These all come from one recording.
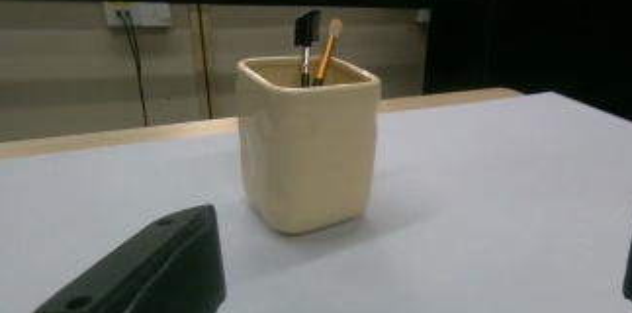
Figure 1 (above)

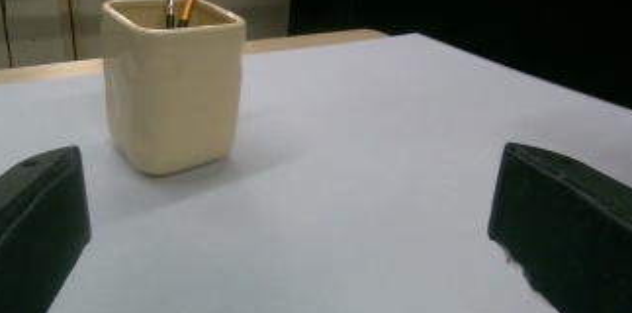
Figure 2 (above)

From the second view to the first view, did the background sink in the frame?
Yes
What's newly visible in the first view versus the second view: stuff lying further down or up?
Up
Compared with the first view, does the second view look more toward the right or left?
Right
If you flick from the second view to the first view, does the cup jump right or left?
Right
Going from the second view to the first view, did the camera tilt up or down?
Up
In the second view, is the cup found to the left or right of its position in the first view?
Left
